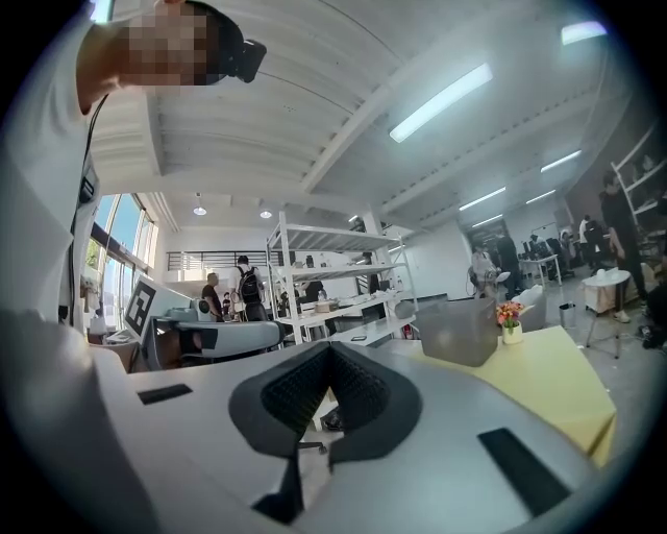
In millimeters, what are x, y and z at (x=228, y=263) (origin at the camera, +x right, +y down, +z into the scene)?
(-4940, -88, 6778)

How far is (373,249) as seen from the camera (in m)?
2.999

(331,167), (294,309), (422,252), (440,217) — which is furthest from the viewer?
(422,252)

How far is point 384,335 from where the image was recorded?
1.732m

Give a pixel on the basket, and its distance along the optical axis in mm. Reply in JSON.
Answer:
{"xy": [459, 331], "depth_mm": 533}

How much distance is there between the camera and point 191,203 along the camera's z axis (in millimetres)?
5210

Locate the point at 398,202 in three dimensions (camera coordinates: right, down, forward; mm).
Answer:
(1478, -1373, 3169)

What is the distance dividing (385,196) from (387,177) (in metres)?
0.639

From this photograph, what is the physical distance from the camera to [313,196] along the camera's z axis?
7.882 ft

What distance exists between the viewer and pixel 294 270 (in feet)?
4.497

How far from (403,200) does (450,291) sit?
4349 mm

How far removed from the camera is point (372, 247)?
2821 mm

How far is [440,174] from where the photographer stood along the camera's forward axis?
7.739 feet

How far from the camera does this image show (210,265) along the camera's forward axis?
20.633ft

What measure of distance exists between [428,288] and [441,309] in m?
5.995

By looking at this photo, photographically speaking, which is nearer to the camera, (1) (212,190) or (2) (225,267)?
(1) (212,190)

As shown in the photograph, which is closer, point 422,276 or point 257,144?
point 257,144

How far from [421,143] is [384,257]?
2.025 m
